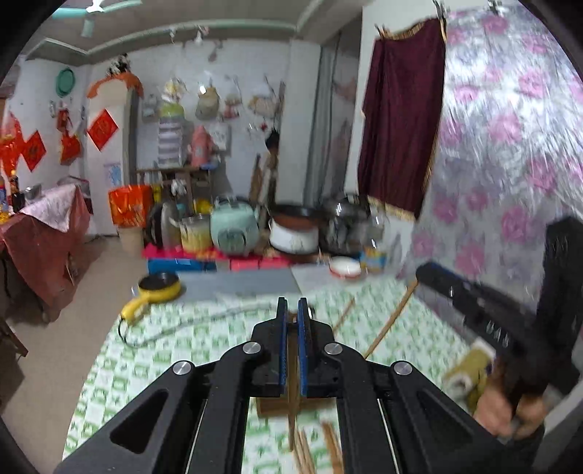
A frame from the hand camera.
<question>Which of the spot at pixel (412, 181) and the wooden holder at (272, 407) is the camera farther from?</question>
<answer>The spot at pixel (412, 181).</answer>
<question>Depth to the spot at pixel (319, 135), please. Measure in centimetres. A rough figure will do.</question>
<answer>213 cm.</answer>
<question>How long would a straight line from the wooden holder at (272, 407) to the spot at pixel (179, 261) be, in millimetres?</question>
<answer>786 mm.</answer>
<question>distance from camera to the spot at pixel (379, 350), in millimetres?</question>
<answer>486 mm.</answer>
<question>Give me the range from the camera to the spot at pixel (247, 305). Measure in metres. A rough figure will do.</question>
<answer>0.64 m.</answer>
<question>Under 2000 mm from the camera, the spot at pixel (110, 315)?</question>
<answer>Yes.</answer>
